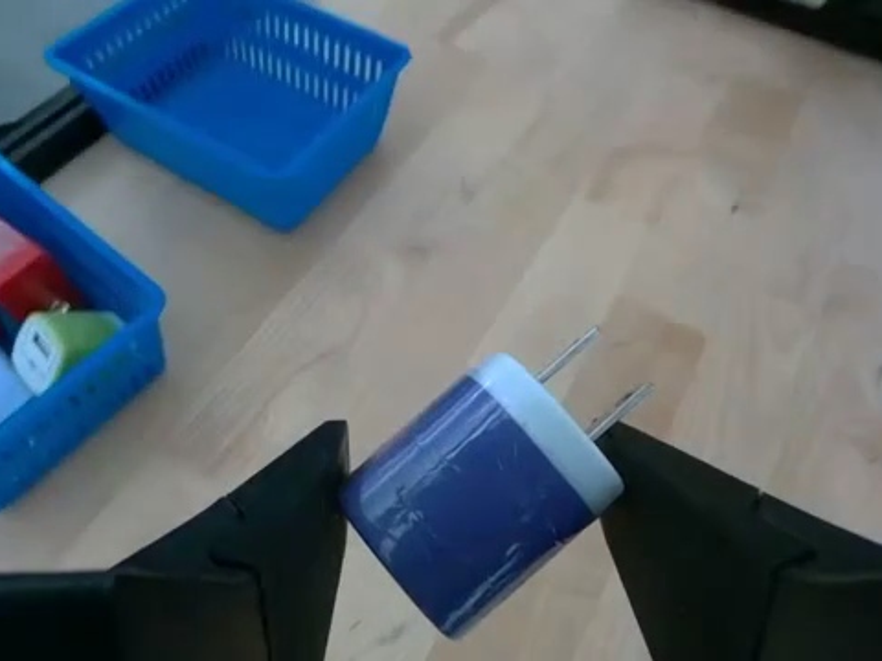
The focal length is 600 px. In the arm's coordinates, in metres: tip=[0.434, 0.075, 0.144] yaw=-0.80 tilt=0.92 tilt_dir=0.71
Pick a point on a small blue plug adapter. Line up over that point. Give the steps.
Small blue plug adapter: pixel (473, 496)
Where the gripper would land: (468, 440)
Error right in the image ≈ -0.003 m
Error up in the image ≈ -0.018 m
Image right, in the arm's axes = (cos(yaw), sin(yaw)) = (cos(-0.80), sin(-0.80)) = (0.697, -0.717)
Image up, in the arm's axes = (-sin(yaw), cos(yaw)) = (0.717, 0.697)
Move = error right × image right + error up × image up = -0.003 × (0.697, -0.717) + (-0.018) × (0.717, 0.697) = (-0.015, -0.010) m
Goal = tip + move = (0.434, 0.075) + (-0.015, -0.010) = (0.419, 0.065) m
Length of the move = √((-0.015)² + (-0.010)²) = 0.018 m
Already lined up (within 0.02 m)? 0.018 < 0.02, so yes
